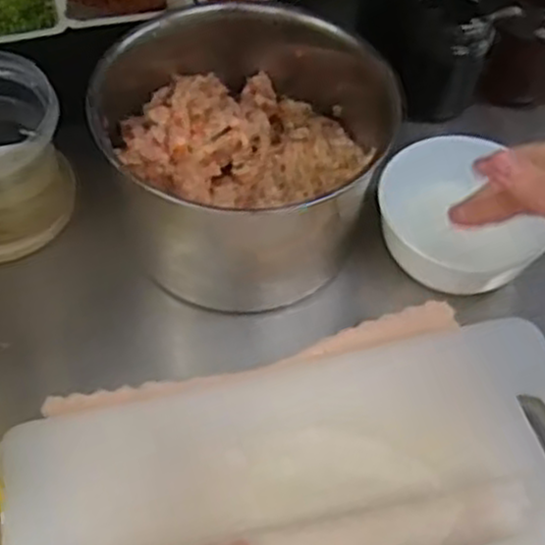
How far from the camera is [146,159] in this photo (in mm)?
463

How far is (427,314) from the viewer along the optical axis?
0.498 meters

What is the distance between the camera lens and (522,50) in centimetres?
62.2

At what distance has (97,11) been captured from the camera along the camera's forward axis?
0.580m

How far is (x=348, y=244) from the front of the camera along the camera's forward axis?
501 millimetres

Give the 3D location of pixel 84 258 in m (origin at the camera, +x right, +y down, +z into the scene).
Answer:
(-0.134, -0.010, 0.554)

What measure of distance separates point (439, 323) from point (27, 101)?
0.994 feet

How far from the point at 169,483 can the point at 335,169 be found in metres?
0.222

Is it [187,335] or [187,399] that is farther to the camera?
[187,335]

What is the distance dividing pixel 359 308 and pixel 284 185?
114 mm

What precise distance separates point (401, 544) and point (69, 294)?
28.8 centimetres

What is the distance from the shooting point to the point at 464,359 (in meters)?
0.481

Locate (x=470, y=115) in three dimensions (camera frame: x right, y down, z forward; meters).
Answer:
(0.156, -0.124, 0.628)

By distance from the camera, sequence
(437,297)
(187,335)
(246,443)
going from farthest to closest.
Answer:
(187,335) > (437,297) > (246,443)

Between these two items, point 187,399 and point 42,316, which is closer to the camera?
point 187,399

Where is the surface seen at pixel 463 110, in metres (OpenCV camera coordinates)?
(0.147, -0.125, 0.612)

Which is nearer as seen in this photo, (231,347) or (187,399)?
(187,399)

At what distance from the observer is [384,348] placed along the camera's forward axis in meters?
0.489

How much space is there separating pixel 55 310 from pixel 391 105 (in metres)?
0.275

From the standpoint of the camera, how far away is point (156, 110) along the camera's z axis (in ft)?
1.521

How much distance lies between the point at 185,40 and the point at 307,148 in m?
0.114

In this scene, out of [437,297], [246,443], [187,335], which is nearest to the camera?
[246,443]

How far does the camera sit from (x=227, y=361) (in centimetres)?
60.1
